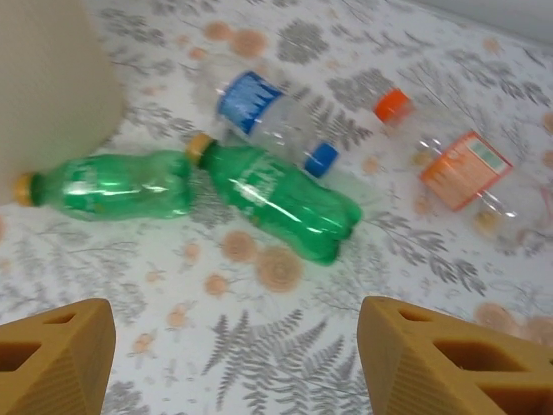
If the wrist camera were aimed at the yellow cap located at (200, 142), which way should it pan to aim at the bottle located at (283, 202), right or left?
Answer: right
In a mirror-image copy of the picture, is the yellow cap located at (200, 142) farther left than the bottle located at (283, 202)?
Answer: no
